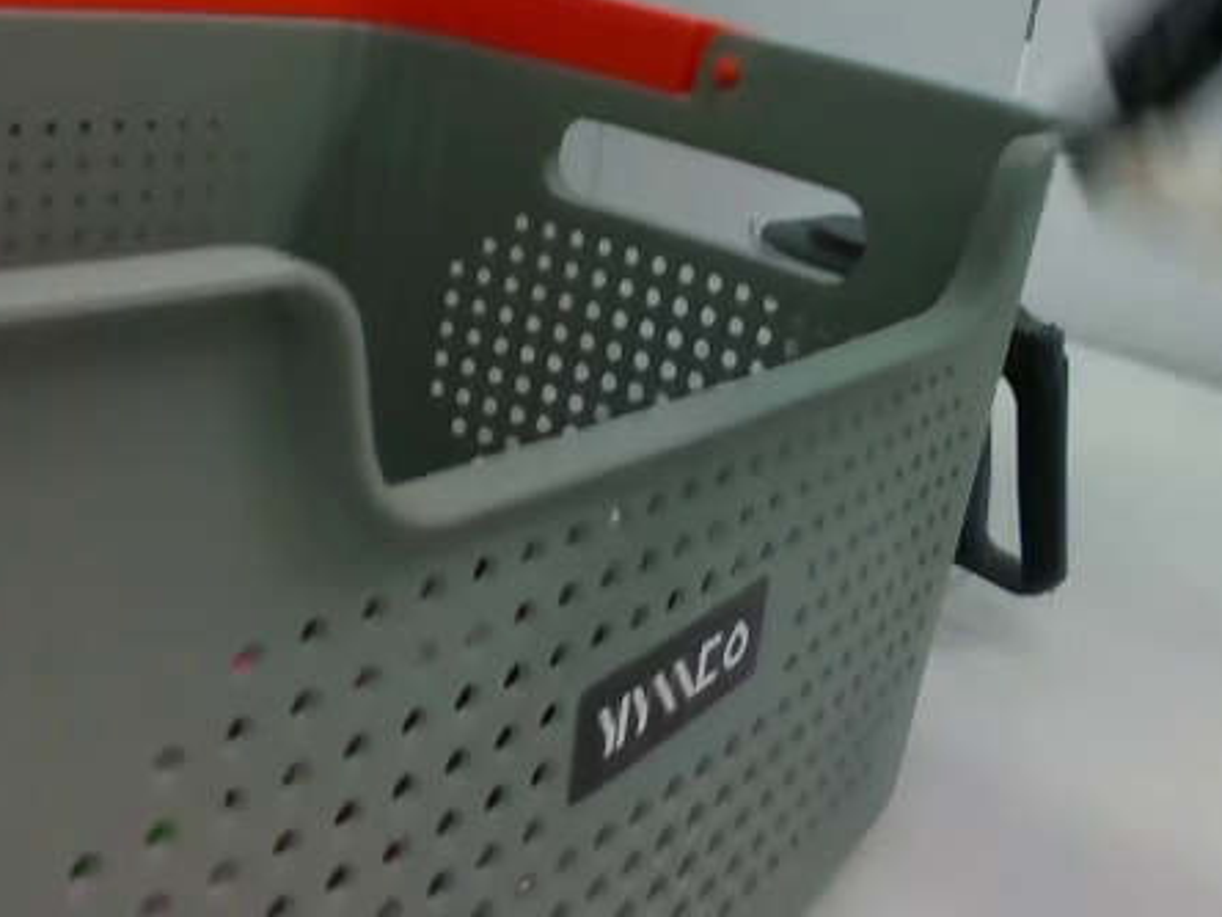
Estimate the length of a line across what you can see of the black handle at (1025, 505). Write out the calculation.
Real size ≈ 8.4 cm
Endpoints: (1004, 588), (1064, 354)
Size in pixels = √((1064 − 1004)² + (588 − 354)²) = 242 px
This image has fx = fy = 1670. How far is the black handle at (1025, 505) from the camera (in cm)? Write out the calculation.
Distance from the camera = focal length × real size / size in pixels = 1670 × 8.4 / 242 = 58.0 cm
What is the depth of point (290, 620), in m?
0.212
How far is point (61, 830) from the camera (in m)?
0.191
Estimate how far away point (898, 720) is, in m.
0.427
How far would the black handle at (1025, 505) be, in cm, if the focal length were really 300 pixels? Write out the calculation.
Distance from the camera = focal length × real size / size in pixels = 300 × 8.4 / 242 = 10.4 cm
